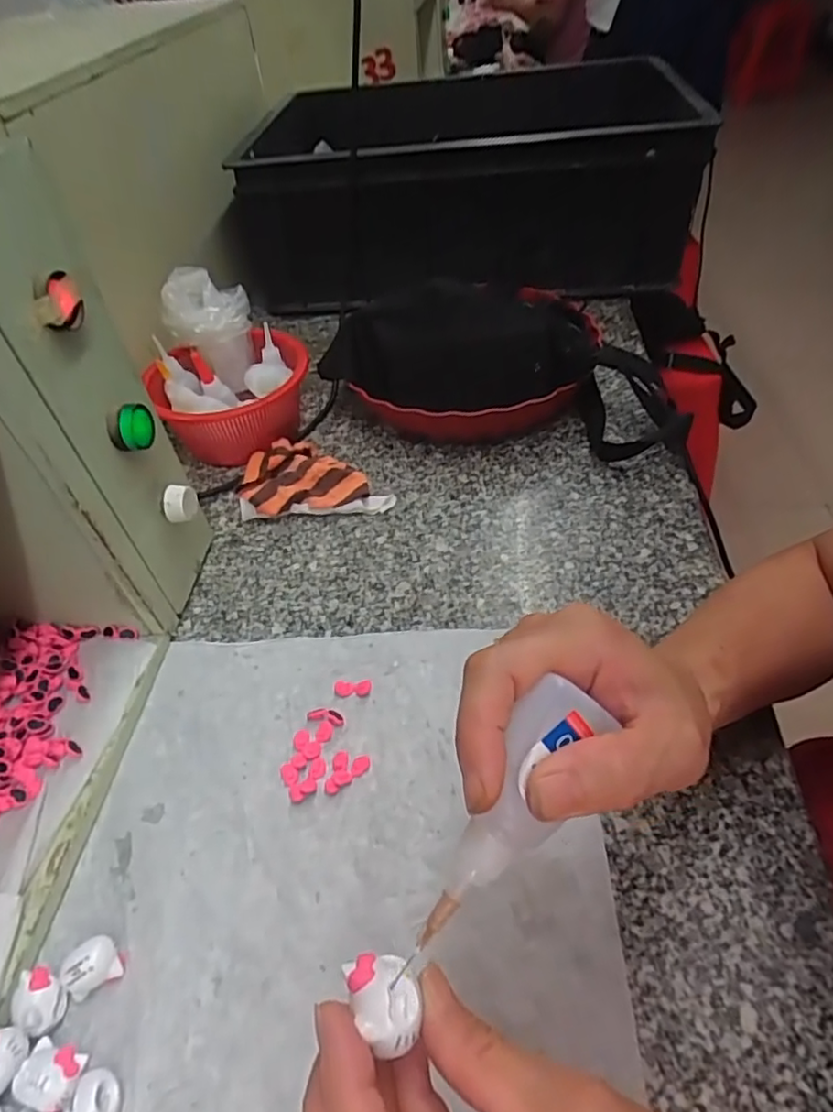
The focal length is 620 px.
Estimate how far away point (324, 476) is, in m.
0.518
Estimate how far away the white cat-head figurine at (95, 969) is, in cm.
29.9
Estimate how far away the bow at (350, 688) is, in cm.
40.2
